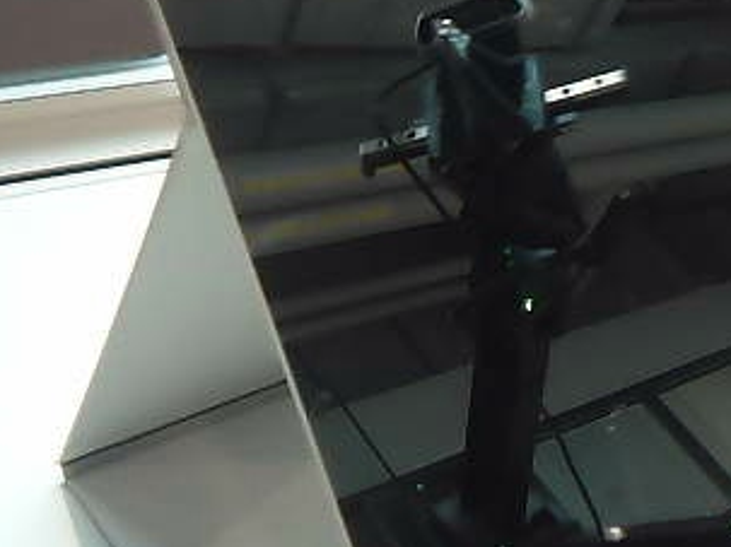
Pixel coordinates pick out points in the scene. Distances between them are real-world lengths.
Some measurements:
| d(the point at (247,353), the point at (531,225)) | 150 millimeters |
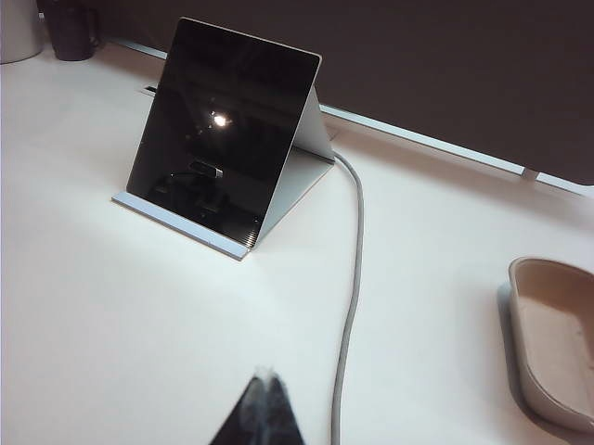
| d(the point at (71,130), the point at (153,298)) | 386 millimeters |
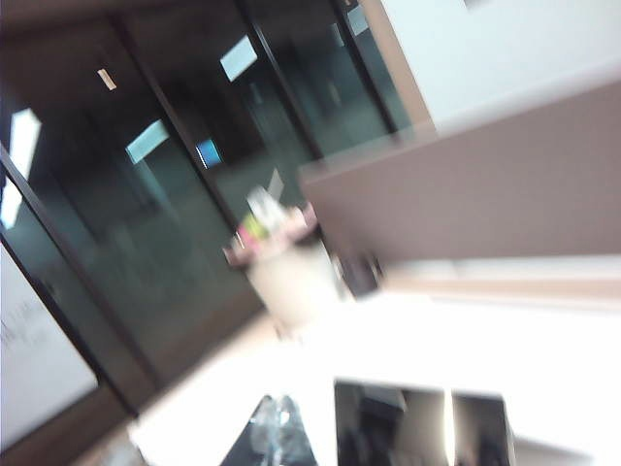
| d(the point at (337,152), the point at (599,299)) | 3272 millimeters |
